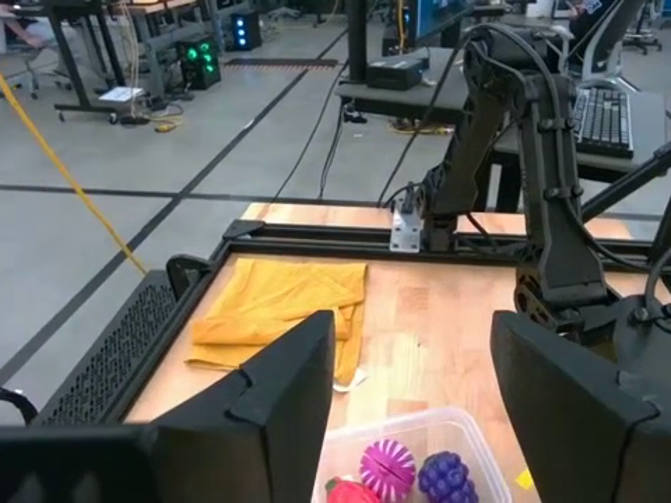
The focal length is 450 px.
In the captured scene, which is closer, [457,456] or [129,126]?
[457,456]

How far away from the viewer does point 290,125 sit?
4.024 m

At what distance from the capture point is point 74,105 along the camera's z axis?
14.180 feet

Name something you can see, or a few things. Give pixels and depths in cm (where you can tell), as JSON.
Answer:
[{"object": "clear tupperware", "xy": [407, 425]}, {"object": "spiky magenta fruit", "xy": [386, 461], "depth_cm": 42.2}]

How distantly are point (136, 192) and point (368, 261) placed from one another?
2.690 meters

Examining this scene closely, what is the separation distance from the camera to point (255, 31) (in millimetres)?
6121

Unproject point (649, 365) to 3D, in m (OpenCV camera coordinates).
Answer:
(0.215, 0.078, 0.289)

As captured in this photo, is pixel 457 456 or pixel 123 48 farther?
pixel 123 48

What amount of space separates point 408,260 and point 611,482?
71.6 cm

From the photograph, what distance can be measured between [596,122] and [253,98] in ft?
13.767

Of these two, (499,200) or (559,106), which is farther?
(499,200)

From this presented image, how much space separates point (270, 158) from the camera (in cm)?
344.9

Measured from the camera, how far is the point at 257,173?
3223 millimetres

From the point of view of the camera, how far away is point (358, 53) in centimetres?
114.8

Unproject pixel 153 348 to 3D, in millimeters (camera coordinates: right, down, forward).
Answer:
(-238, 128, 614)

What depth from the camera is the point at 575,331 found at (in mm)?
353

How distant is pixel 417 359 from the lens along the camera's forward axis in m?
0.588

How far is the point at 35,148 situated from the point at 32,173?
20.10 inches
